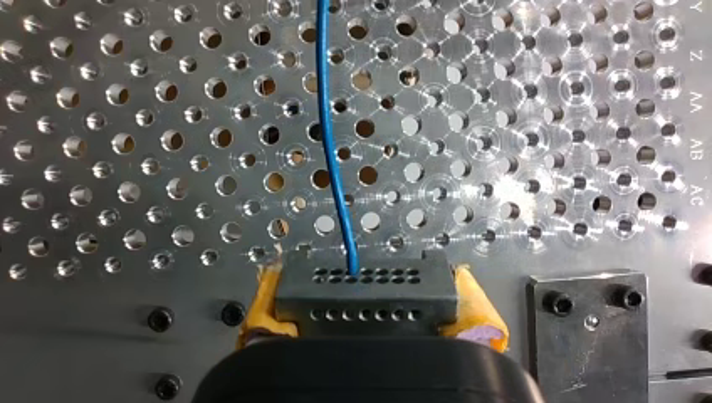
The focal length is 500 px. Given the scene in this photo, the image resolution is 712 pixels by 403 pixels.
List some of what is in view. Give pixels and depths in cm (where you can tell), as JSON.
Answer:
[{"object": "small bolted plate", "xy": [588, 323], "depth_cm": 22.0}, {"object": "blue cable", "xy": [331, 153]}, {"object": "dark grey connector", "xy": [370, 306], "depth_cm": 10.7}]

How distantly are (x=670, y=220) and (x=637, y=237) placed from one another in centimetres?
1.6

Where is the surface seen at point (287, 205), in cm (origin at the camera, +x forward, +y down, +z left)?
(21.5, -0.4, 3.0)

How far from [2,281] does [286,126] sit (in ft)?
0.447

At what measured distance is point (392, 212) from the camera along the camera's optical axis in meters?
0.217

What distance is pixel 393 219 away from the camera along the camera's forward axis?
217 millimetres

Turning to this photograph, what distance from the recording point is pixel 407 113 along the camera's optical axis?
213 millimetres

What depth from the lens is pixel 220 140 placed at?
21.6 cm

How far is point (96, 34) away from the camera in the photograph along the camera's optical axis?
0.205 metres

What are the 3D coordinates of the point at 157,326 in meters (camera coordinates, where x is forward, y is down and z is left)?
(0.213, 0.047, 0.084)

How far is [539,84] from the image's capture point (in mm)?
214

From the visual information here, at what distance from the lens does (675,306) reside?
0.226 meters

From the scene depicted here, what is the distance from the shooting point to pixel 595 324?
0.724 feet

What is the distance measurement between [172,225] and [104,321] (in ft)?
0.165

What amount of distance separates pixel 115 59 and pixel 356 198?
0.373 ft
